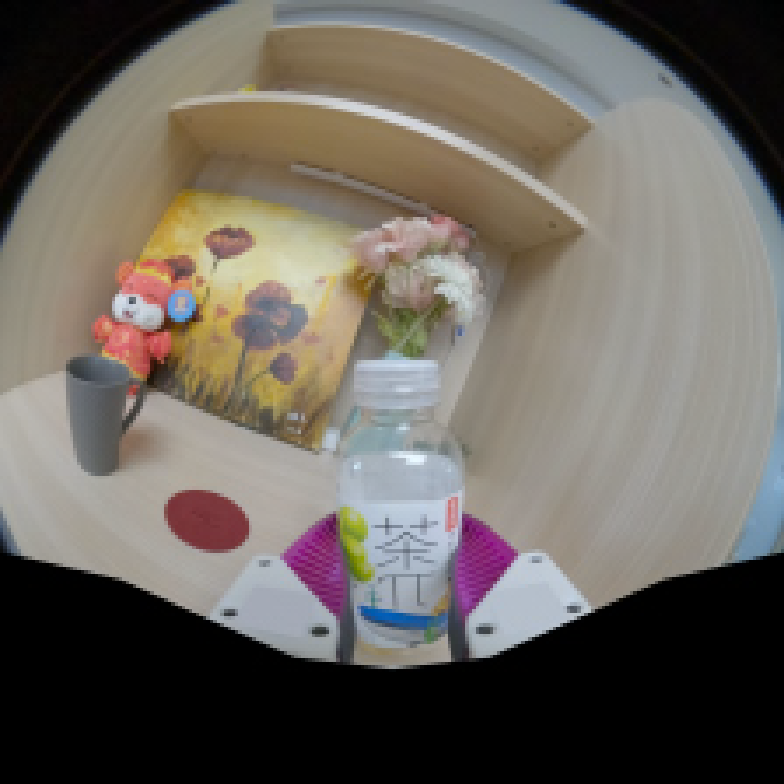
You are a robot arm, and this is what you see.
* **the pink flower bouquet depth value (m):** 0.398
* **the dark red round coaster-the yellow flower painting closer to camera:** dark red round coaster
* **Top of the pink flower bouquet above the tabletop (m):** 0.402
